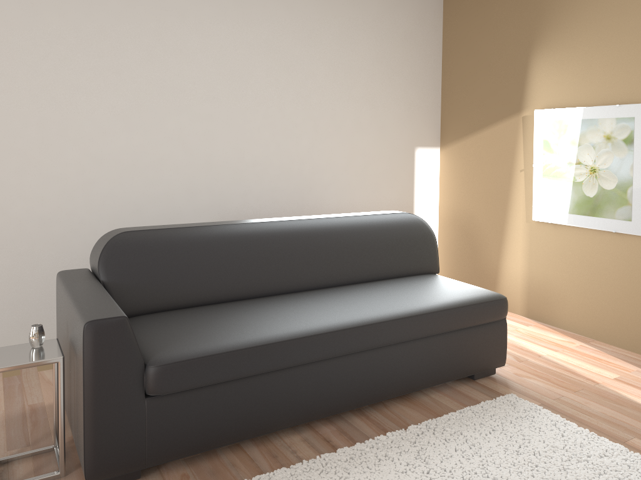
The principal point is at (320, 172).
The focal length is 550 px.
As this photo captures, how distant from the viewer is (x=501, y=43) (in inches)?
170

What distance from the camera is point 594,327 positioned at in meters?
3.69

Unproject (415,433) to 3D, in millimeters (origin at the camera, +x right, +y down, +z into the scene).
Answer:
(411, 1135, 2388)

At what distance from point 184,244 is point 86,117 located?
120 centimetres

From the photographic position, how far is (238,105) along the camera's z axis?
392cm

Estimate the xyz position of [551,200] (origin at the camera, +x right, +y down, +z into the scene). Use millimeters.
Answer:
(1648, 207, 3937)

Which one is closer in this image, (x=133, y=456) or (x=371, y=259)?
(x=133, y=456)

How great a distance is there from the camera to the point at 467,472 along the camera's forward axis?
211cm

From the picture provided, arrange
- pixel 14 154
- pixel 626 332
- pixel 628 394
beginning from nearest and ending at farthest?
1. pixel 628 394
2. pixel 14 154
3. pixel 626 332

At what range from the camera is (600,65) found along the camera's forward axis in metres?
3.63

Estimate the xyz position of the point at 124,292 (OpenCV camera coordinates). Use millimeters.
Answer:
(-912, 561, 2569)

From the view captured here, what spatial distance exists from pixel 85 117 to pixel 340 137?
1.88m

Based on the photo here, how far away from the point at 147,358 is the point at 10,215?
167cm

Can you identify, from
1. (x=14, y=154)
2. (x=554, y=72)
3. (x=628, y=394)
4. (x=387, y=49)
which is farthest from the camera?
(x=387, y=49)

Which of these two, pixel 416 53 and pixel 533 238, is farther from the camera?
pixel 416 53

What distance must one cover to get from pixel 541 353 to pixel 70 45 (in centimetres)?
346

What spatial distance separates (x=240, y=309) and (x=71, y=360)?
77 cm

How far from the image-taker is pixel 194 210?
379 cm

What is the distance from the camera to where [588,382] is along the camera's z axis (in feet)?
9.89

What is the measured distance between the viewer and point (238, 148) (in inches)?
155

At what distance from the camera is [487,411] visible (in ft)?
8.50

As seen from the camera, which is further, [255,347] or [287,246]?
[287,246]

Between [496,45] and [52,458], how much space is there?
3928mm
